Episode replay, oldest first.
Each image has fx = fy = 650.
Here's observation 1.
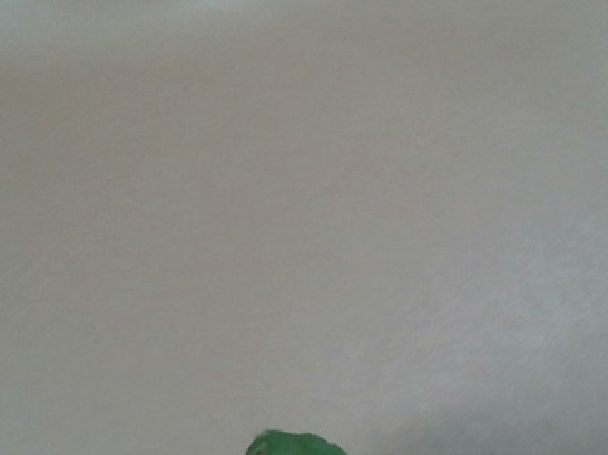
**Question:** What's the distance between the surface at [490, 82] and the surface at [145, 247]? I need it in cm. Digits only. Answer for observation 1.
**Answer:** 20.1

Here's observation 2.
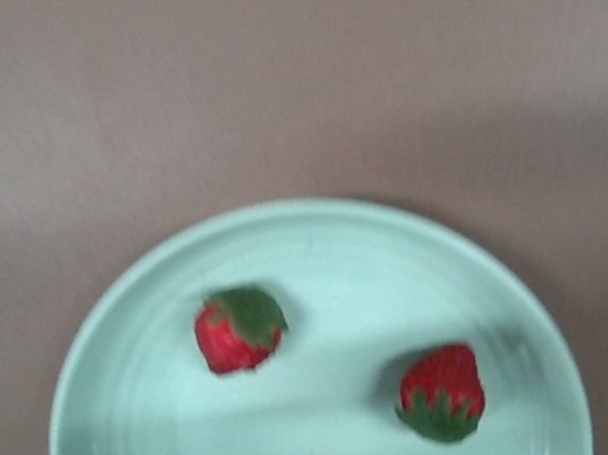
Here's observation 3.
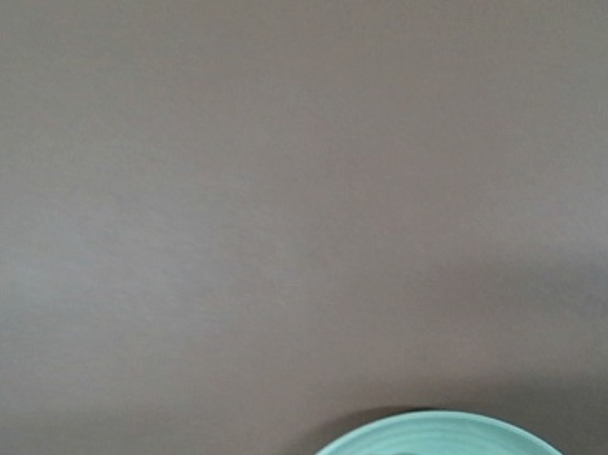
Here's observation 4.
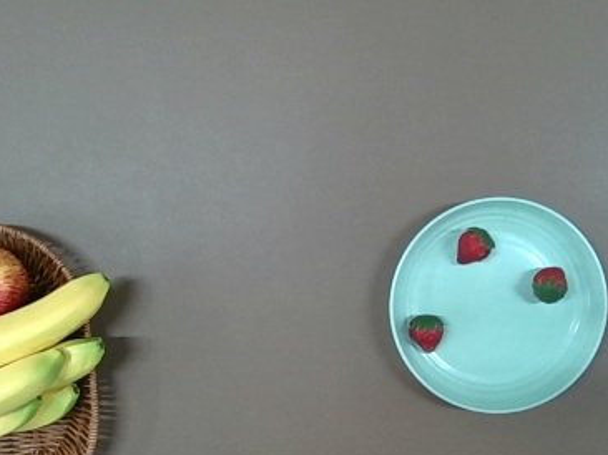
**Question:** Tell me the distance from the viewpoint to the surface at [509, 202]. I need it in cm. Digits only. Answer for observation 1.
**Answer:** 31.7

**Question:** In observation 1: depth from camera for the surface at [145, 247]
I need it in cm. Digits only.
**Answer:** 28.8

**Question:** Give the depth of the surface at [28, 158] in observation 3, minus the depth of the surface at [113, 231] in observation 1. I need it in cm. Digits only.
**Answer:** 8.9

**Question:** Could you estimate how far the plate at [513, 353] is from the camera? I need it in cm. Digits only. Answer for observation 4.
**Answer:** 59.3

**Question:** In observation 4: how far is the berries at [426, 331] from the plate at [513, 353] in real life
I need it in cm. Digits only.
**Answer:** 9.3

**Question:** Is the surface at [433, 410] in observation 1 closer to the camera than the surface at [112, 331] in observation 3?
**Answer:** Yes

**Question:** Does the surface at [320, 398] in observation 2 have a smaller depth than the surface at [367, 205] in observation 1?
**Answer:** Yes

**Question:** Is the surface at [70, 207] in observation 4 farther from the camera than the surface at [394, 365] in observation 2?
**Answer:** Yes

